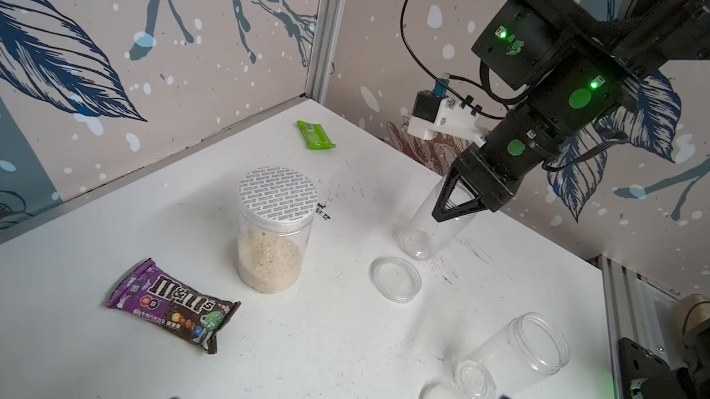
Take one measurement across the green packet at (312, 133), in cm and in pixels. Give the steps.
Real size ≈ 7.4 cm
Opposite edges: (304, 121), (324, 150)
Size in the image = √((324 - 304)² + (150 - 121)²) = 35 px
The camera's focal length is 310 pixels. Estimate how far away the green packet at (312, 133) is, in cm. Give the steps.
Distance from the camera = focal length · real size / size in the image = 310 · 7.4 / 35 = 65.5 cm
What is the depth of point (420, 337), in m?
0.398
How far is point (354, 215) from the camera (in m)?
0.513
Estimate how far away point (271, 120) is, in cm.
63.2
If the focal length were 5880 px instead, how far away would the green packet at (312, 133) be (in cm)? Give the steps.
Distance from the camera = focal length · real size / size in the image = 5880 · 7.4 / 35 = 1243.2 cm
